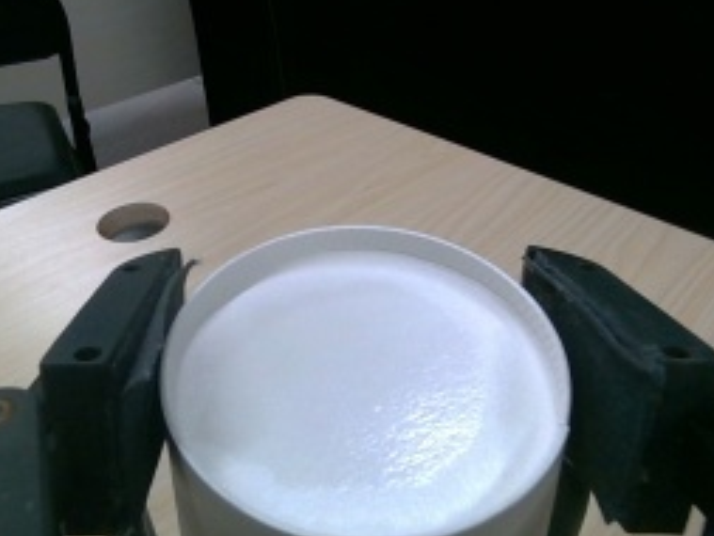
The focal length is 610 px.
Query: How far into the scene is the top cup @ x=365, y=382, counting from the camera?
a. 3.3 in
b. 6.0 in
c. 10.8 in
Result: a.
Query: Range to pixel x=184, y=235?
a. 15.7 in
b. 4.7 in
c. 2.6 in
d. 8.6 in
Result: a.
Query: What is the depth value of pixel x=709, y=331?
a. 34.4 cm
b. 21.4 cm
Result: a.
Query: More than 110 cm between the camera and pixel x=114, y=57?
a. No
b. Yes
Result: b.
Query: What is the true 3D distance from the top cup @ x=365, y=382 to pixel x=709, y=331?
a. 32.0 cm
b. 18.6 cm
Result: a.
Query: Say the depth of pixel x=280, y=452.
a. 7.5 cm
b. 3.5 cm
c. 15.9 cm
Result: a.
